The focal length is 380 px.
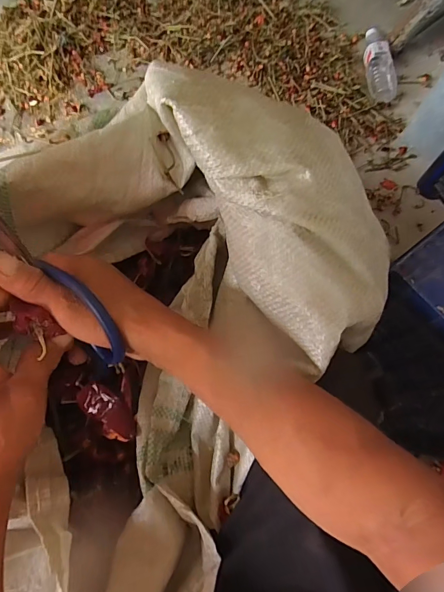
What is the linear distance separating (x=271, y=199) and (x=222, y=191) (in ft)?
0.129

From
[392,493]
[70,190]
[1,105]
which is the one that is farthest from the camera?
[1,105]

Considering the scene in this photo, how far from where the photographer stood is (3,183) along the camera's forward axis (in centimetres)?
32.4

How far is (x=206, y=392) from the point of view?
290 millimetres

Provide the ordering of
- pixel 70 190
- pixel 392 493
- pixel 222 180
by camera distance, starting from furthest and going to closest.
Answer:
pixel 70 190 > pixel 222 180 > pixel 392 493

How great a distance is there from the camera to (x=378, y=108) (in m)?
0.983

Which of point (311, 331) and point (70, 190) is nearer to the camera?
point (311, 331)

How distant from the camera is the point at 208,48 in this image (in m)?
1.039

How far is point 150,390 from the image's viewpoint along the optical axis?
390 mm

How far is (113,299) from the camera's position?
27.8 centimetres

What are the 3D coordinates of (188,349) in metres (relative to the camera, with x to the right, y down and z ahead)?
(-0.025, 0.039, 0.279)

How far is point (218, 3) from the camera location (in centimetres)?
109.9

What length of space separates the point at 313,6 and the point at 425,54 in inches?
13.56

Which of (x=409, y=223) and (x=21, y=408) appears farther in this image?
(x=409, y=223)

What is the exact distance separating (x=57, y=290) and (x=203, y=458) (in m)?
0.224

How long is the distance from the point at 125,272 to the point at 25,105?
33.56 inches

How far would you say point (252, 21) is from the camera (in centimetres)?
107.4

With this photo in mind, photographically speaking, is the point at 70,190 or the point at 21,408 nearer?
the point at 21,408

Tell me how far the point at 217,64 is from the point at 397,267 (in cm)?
91.3

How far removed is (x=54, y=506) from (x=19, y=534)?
3.3cm

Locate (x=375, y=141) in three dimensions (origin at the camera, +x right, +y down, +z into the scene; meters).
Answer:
(0.394, -0.396, 0.971)

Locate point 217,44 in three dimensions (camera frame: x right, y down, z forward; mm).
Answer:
(-11, -688, 1037)

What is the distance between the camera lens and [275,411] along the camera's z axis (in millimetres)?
274
